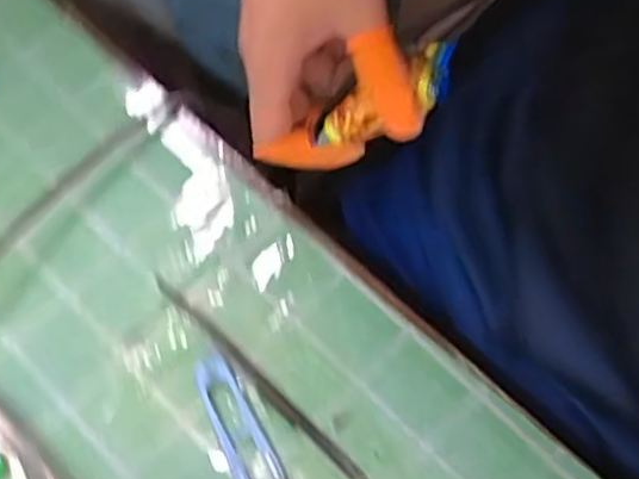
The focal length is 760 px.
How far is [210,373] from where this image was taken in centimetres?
38.6

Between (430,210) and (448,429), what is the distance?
0.154 m

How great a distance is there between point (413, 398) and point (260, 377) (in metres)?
0.079

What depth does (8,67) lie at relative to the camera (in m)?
0.469

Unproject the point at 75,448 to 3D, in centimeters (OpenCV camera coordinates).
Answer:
(-12.4, 10.7, 37.9)

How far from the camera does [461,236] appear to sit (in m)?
0.464

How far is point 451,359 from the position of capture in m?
0.384

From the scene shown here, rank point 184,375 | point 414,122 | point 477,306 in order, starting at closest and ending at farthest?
point 414,122 < point 184,375 < point 477,306

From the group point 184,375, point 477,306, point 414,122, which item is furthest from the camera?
point 477,306

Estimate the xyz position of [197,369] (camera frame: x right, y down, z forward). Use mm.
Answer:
(-63, 68, 388)

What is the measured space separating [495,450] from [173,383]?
6.56 inches

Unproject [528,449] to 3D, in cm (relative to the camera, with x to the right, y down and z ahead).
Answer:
(10.3, 10.4, 36.7)

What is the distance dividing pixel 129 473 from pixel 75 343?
7.5cm

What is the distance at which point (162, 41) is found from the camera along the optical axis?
754 millimetres

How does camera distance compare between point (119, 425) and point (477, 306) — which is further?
point (477, 306)

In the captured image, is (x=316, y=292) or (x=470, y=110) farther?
(x=470, y=110)

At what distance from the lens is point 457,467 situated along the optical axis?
36.6cm

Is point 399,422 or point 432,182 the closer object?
point 399,422

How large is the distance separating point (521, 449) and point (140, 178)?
10.13 inches

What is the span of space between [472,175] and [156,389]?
0.228m

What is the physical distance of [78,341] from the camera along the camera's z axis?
398 millimetres

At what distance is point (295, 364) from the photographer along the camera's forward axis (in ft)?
1.280

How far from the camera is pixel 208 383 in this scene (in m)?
0.385
